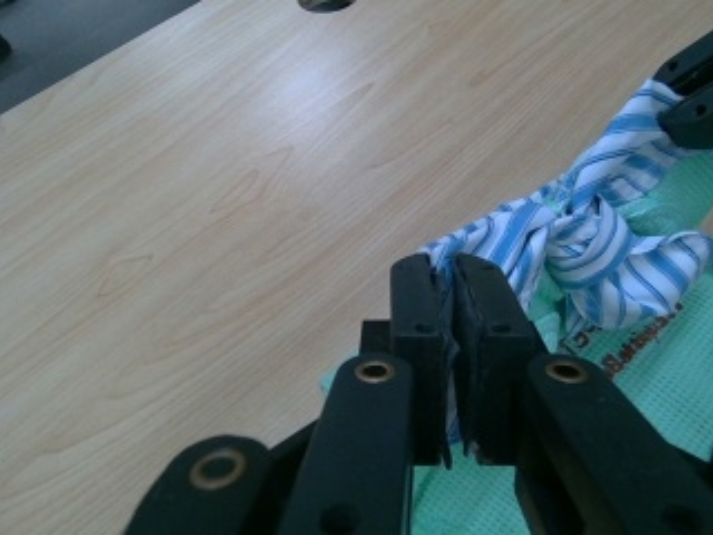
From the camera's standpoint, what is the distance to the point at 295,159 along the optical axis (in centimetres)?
28.4

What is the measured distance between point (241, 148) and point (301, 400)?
0.531ft

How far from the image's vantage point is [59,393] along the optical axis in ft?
0.730

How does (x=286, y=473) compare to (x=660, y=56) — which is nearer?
(x=286, y=473)

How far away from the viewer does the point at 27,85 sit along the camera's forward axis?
1366 mm

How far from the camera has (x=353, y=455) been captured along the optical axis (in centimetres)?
5.5

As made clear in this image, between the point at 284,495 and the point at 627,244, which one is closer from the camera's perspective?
the point at 284,495

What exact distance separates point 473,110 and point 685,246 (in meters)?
0.182

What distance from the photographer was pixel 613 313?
13.2 cm

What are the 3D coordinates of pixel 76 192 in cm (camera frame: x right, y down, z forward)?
(-16.2, -4.3, 29.2)

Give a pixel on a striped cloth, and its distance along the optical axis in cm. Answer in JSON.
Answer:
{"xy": [587, 239], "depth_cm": 12.4}

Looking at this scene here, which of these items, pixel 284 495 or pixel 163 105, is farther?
pixel 163 105

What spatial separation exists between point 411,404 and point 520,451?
0.023 metres

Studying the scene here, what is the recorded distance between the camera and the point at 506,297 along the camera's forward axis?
3.32 inches

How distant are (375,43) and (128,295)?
229 millimetres

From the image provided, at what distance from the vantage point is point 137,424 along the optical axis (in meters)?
0.209

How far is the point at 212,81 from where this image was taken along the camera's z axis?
335 millimetres

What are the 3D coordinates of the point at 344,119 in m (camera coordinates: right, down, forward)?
(-0.007, -0.091, 0.297)
